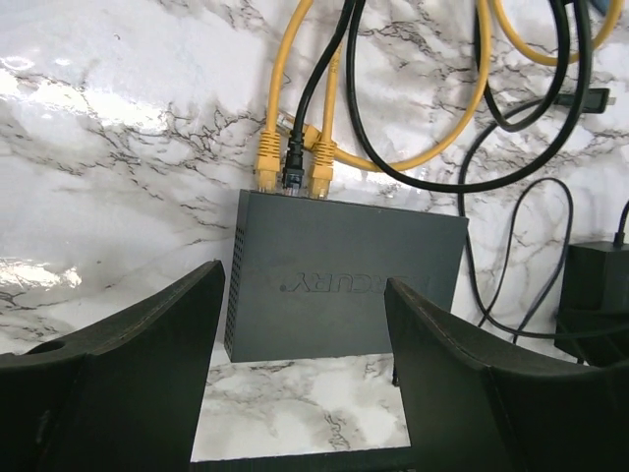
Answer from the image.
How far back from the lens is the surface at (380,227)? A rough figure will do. I'd estimate 24 cm.
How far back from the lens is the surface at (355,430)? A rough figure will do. I'd estimate 30 cm.
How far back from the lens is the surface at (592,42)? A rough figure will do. I'd estimate 17 cm.
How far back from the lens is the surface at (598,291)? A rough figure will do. I'd estimate 34 cm.
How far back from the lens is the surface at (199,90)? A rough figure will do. I'd estimate 21 cm.
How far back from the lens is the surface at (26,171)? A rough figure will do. I'd estimate 19 cm.
